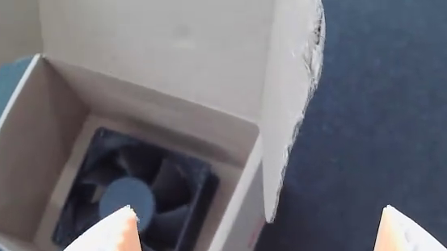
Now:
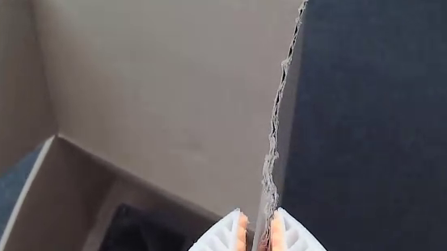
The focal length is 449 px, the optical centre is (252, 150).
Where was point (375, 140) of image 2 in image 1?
[345, 64]
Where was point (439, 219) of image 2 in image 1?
[414, 133]
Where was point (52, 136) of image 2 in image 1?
[38, 55]
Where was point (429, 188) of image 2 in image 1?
[401, 106]
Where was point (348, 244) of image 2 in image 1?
[327, 158]
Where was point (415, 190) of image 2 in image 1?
[388, 107]
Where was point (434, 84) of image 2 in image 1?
[397, 17]
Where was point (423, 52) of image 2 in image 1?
out of view
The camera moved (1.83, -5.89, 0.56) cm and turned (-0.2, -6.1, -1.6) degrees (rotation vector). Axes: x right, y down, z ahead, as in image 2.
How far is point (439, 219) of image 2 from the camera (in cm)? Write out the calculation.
In image 1: (414, 133)
Lens distortion: too large to triangulate
Depth ≈ 29.1 cm
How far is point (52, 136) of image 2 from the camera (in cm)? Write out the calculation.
In image 1: (38, 55)
Lens distortion: too large to triangulate
Depth ≈ 27.0 cm
